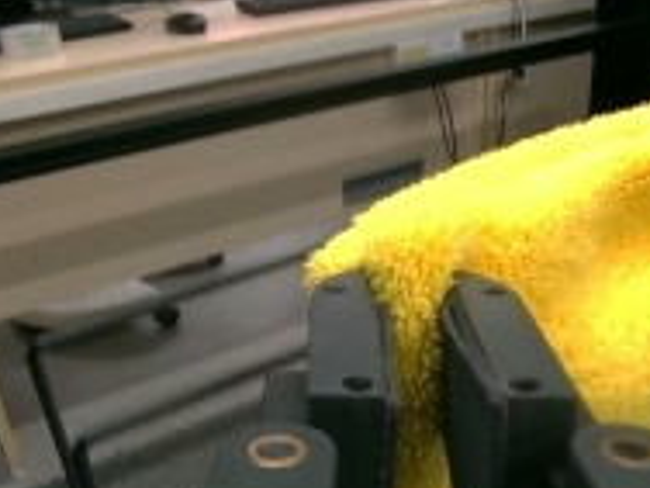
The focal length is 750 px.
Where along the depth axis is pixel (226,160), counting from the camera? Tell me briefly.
The camera sees pixel (226,160) at a depth of 4.8 ft.

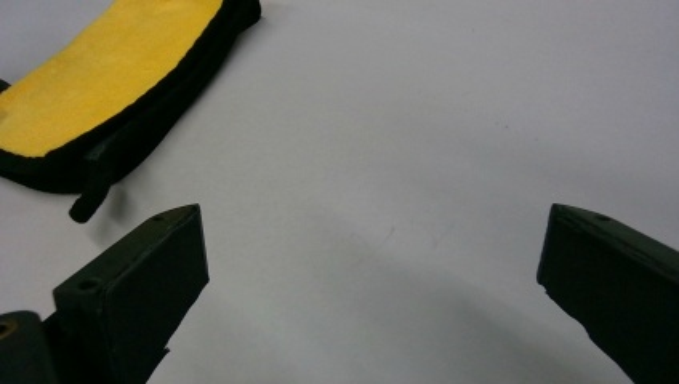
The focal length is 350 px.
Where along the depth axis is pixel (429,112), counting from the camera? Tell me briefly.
The camera sees pixel (429,112) at a depth of 0.6 ft.

